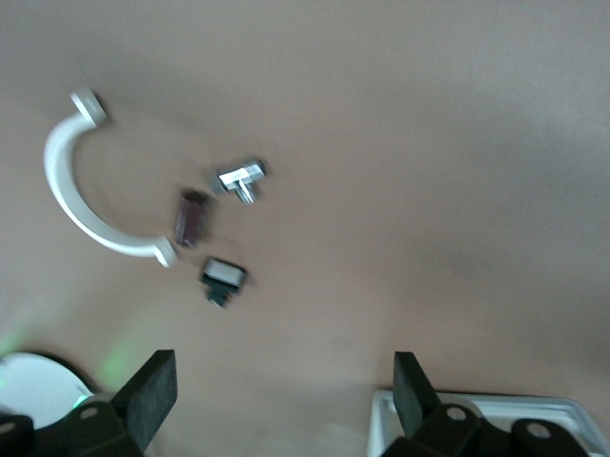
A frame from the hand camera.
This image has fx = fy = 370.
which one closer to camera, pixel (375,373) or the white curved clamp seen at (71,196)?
The white curved clamp seen at (71,196).
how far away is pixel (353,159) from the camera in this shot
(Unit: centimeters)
37.8 cm.
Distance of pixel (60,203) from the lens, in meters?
0.411 m.
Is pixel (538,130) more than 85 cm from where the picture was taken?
No.
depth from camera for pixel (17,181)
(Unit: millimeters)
430 mm.
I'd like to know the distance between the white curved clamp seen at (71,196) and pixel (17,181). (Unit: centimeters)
7.3 cm.
